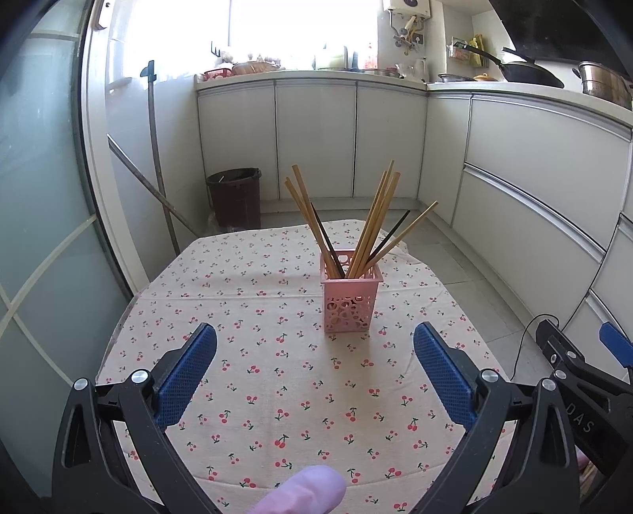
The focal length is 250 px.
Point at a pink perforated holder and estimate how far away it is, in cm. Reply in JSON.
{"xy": [348, 299], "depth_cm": 31.2}
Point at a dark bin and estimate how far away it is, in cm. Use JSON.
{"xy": [234, 189], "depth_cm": 95.6}
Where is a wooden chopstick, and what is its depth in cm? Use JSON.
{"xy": [390, 247], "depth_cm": 29.4}
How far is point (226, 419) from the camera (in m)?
0.229
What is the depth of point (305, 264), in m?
0.486
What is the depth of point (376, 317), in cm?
37.4
